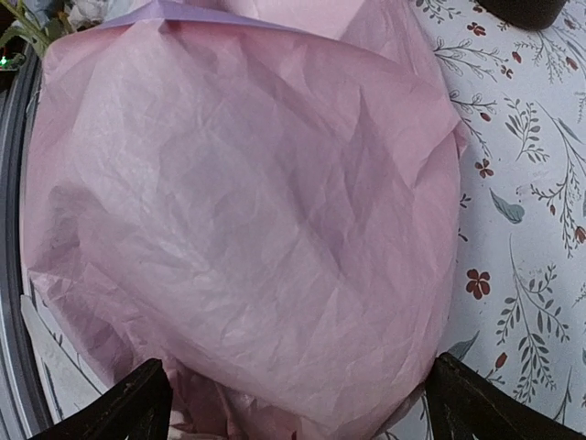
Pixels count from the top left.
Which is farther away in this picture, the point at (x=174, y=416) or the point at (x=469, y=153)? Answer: the point at (x=469, y=153)
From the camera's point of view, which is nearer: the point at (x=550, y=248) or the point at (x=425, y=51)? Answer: the point at (x=425, y=51)
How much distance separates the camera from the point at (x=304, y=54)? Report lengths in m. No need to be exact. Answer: about 0.08 m
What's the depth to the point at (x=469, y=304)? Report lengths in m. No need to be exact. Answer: about 0.15 m
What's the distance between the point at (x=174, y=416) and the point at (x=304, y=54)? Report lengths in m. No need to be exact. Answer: about 0.13 m
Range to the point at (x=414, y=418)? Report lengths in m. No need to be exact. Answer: about 0.13 m
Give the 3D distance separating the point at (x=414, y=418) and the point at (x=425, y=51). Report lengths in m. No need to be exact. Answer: about 0.18 m
